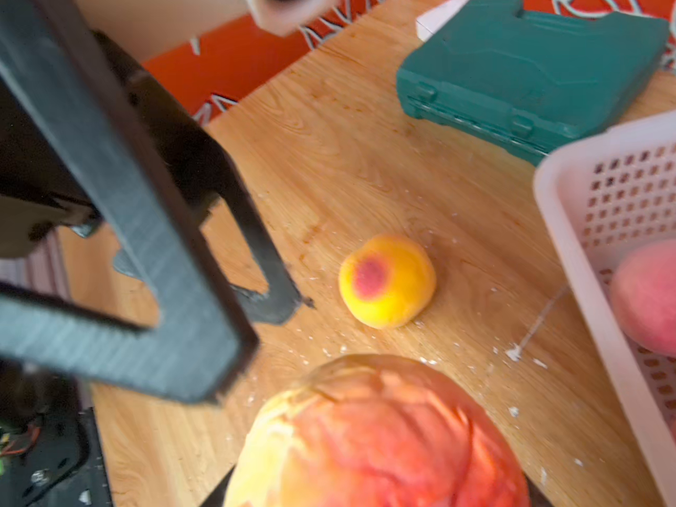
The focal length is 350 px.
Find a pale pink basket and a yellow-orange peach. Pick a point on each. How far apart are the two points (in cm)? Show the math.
Pale pink basket: pixel (624, 188), depth ≈ 26.8 cm
Yellow-orange peach: pixel (376, 490), depth ≈ 6.2 cm
Offset across the image ≈ 21.4 cm
Depth offset = 26.8 - 6.2 = 20.6 cm
Straight-line distance = sqrt(offset across the image^2 + depth offset^2) = sqrt(21.4^2 + 20.6^2) = 29.7 cm
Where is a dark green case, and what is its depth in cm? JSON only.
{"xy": [529, 79], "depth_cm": 37.3}
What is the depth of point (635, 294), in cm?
23.5
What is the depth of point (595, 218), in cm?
28.5
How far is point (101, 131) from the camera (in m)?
0.061
